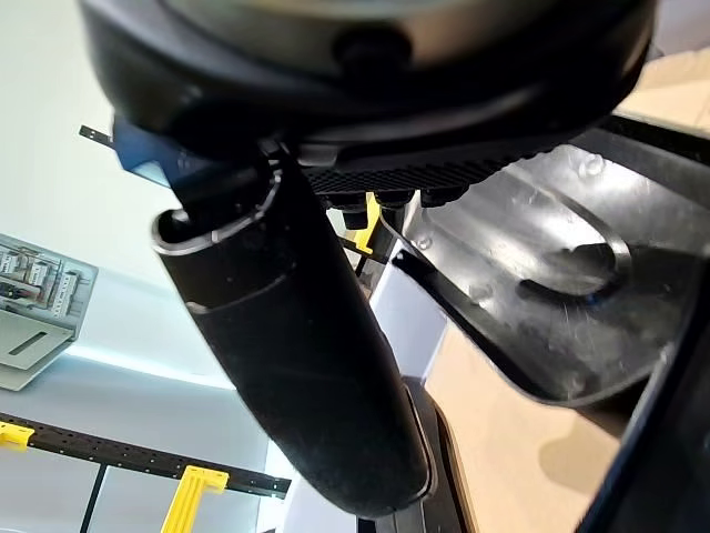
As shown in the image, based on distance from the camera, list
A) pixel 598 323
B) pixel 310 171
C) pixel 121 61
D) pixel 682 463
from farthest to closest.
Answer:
1. pixel 598 323
2. pixel 682 463
3. pixel 310 171
4. pixel 121 61

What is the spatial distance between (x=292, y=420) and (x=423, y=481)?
0.041m

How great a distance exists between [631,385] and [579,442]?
0.161 feet

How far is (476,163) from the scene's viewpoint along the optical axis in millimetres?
65

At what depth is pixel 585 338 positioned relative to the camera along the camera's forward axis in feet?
0.544

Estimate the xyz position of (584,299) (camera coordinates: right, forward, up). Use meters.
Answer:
(0.119, 0.174, -0.012)

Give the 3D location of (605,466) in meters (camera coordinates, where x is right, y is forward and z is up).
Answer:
(0.118, 0.156, -0.090)

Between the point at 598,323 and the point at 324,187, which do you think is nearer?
the point at 324,187

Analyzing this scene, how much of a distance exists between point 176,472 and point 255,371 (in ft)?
2.724

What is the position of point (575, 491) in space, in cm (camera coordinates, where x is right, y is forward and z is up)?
(11.0, 16.6, -10.7)

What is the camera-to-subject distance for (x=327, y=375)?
0.065 meters

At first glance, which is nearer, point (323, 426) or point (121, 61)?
point (121, 61)

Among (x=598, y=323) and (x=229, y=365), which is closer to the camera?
(x=229, y=365)

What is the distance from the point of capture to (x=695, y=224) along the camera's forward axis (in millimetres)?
146

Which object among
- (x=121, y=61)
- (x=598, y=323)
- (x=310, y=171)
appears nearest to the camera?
(x=121, y=61)

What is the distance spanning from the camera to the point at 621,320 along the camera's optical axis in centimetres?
15.7

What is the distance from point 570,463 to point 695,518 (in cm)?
6.8

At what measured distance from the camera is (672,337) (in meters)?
0.127

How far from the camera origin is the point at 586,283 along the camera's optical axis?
0.176 meters

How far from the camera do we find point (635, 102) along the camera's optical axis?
0.759ft

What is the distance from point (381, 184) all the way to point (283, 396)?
1.99 inches

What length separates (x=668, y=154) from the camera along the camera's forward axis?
0.534 ft

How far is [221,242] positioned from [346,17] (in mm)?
36
